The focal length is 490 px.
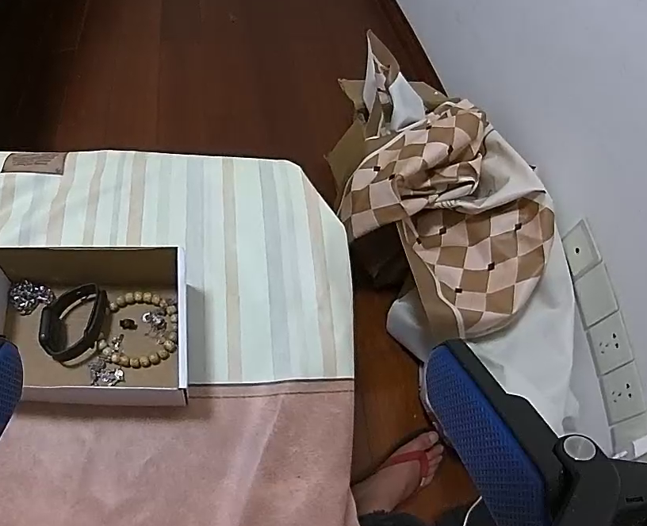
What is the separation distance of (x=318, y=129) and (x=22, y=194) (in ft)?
2.770

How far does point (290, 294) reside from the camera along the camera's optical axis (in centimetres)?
45.9

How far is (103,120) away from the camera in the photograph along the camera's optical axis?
1.056 meters

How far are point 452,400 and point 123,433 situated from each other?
1.120 ft

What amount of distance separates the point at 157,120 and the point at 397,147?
1.979 ft

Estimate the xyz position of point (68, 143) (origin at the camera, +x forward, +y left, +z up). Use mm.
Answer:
(1005, 590, 274)

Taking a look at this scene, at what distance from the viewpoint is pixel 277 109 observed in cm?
118.5

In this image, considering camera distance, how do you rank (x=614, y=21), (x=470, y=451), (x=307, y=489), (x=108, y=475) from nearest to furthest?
1. (x=470, y=451)
2. (x=108, y=475)
3. (x=307, y=489)
4. (x=614, y=21)

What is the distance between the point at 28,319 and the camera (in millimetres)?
388

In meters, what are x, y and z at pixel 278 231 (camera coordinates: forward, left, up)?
(0.483, 0.044, 0.031)

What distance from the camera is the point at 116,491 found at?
34.4 centimetres

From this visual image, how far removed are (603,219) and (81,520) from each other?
82.9cm

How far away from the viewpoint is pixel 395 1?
4.610ft

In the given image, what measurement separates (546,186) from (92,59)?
1.169m

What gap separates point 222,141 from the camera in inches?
43.40

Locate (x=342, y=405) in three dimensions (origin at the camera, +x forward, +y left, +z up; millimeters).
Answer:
(425, -20, -127)

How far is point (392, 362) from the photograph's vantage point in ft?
3.012

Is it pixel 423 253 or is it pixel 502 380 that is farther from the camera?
pixel 423 253

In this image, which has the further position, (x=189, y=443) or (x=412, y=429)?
(x=412, y=429)

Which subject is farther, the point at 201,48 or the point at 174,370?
the point at 201,48

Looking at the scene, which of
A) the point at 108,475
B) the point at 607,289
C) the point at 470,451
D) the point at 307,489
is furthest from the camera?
the point at 607,289

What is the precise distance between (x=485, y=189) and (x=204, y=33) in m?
0.934

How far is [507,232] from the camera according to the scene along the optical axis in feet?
2.613
